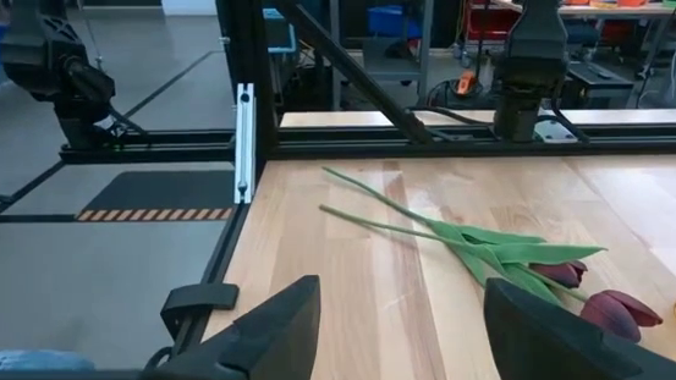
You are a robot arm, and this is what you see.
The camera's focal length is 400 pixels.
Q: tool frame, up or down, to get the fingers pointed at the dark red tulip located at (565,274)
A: Down.
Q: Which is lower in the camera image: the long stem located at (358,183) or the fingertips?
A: The fingertips.
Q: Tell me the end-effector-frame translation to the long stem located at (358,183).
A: Left 23 mm / down 74 mm / forward 386 mm.
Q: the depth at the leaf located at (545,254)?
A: 340 mm.
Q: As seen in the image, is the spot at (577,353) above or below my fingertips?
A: Below.
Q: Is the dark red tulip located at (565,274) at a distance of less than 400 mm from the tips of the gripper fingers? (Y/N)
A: Y.
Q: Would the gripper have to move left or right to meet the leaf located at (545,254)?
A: Right.
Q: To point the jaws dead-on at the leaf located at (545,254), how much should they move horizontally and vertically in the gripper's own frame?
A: Right 143 mm / down 90 mm.
